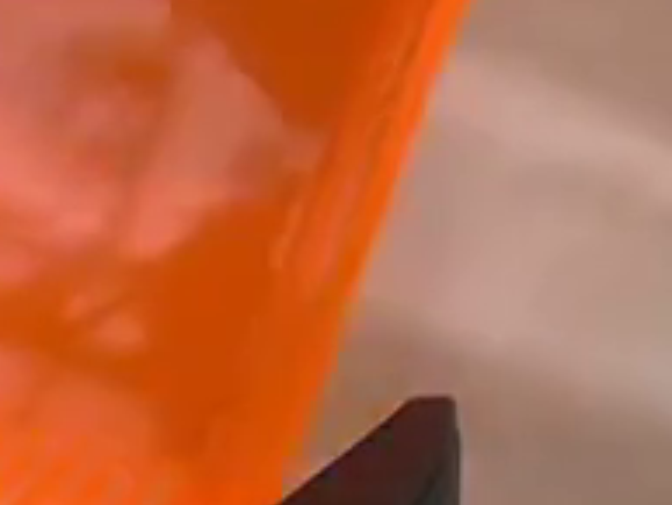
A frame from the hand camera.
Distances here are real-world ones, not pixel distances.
Measured point to point, point (71, 405) and point (499, 224) are 92mm apart.
The camera is separated from point (172, 471) by 229mm.
From where the picture was taken, point (15, 329) is about 232mm away.
From the lens, point (71, 405) is about 232mm away.
The picture puts point (137, 437) at a depth of 232mm.
The camera sees point (280, 123) at a depth of 229mm.
